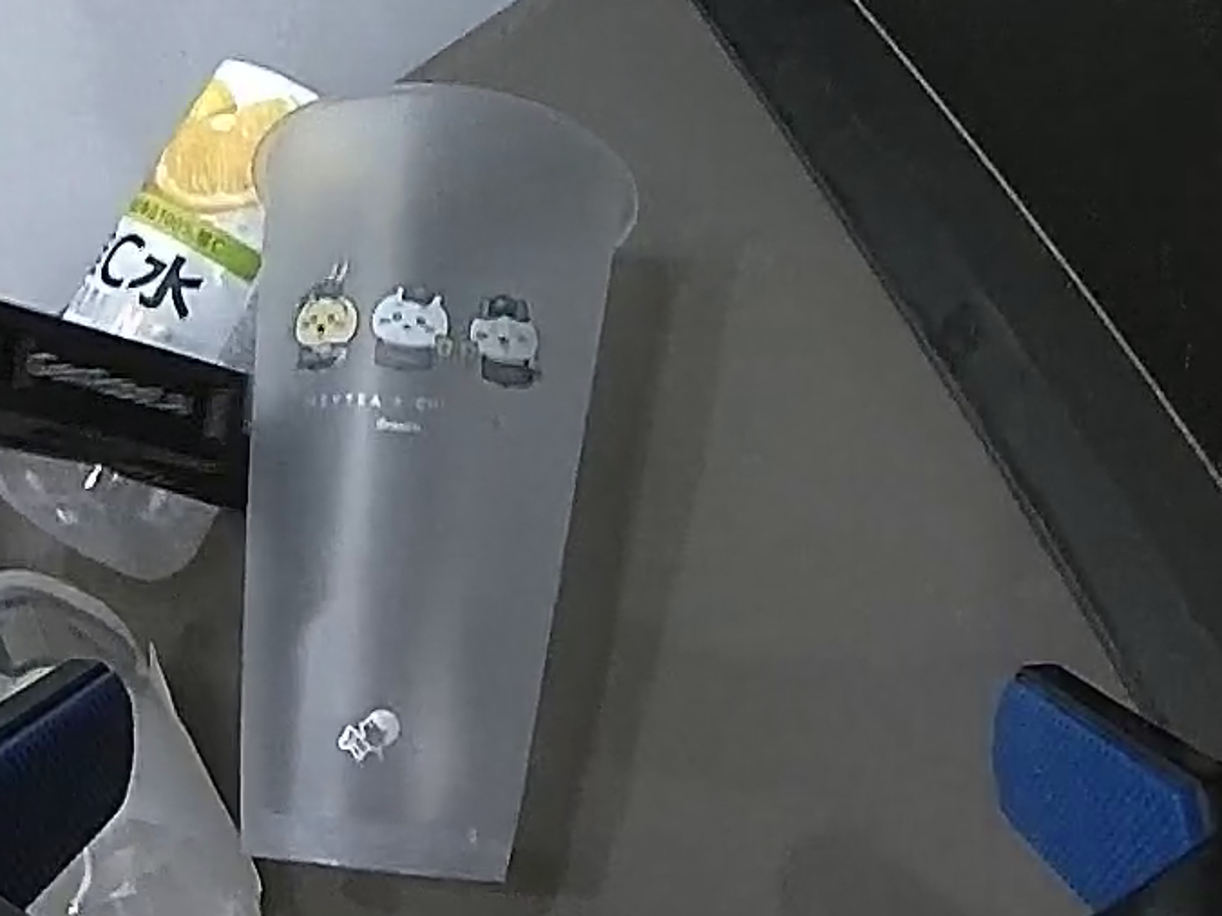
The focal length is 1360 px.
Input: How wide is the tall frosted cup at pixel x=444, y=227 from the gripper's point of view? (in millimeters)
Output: 58
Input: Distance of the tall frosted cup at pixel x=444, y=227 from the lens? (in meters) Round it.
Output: 0.24
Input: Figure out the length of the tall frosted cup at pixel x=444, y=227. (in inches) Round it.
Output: 6
